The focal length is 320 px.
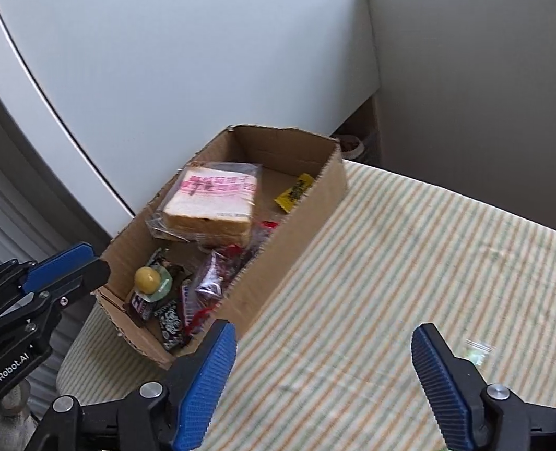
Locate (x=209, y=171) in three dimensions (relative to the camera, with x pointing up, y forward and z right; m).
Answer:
(0.057, 0.333, -0.074)

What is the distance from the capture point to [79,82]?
271mm

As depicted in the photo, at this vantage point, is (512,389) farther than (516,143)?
No

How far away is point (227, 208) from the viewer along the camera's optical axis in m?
0.279

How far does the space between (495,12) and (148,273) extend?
2.226 ft

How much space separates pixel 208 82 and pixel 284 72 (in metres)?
0.150

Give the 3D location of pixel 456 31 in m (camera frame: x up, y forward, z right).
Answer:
(0.393, 0.473, 0.332)

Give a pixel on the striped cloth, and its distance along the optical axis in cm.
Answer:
(503, 290), 21.3 cm

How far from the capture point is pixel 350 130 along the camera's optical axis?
0.816 meters

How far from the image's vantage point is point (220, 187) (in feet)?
1.009

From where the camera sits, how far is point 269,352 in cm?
25.4

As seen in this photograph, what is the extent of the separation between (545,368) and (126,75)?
49.1 centimetres

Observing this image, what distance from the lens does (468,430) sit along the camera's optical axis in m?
0.054

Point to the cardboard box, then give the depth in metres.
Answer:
(288, 254), 0.283 metres

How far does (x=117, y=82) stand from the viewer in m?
0.305

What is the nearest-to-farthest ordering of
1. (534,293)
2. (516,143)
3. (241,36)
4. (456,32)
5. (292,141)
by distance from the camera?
(534,293)
(292,141)
(241,36)
(456,32)
(516,143)

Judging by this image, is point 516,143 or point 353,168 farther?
point 516,143

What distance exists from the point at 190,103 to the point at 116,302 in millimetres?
257

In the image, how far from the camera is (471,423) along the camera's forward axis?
55 millimetres
